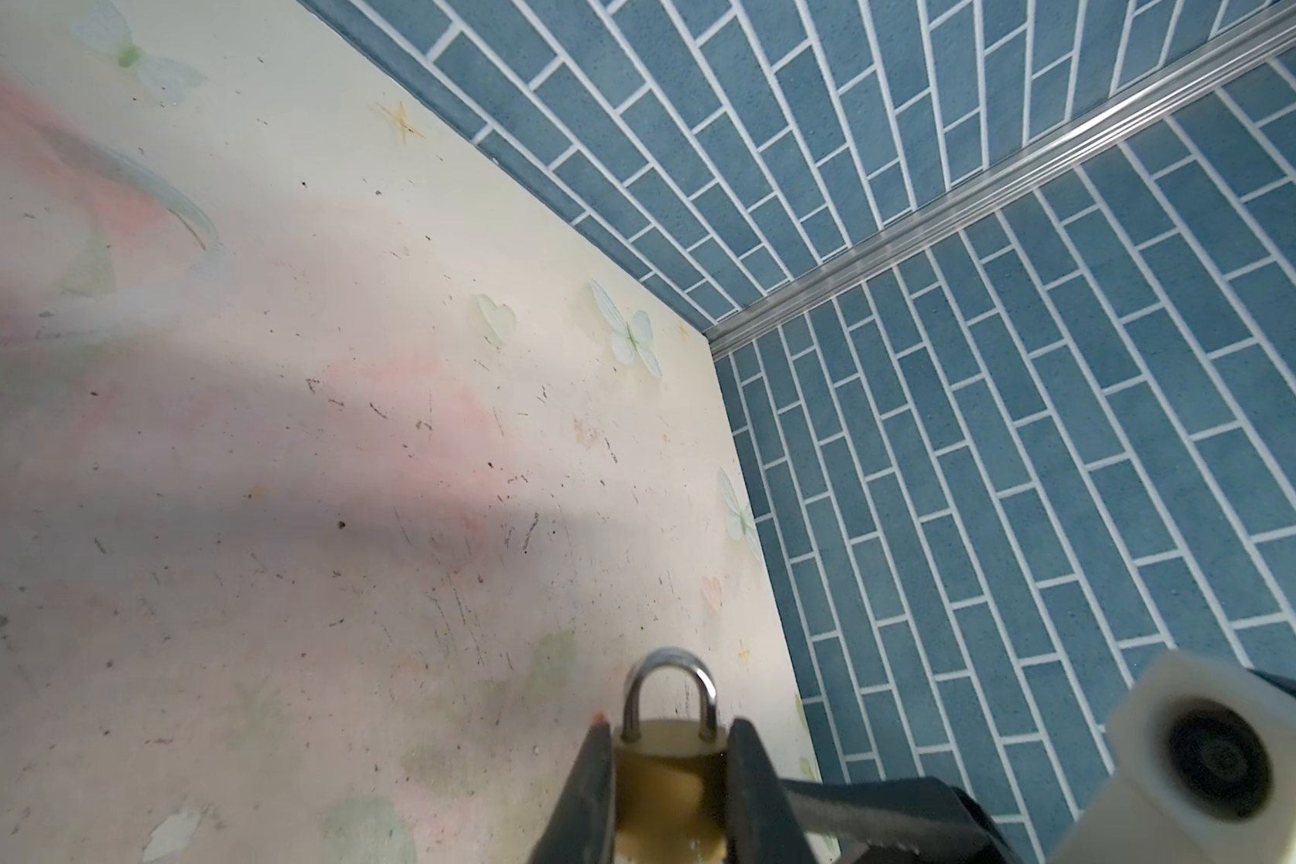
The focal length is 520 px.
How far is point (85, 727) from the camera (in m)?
0.148
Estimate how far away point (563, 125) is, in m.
0.453
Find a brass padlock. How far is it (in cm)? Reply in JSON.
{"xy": [667, 753], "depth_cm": 8.2}
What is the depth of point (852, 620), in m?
0.627
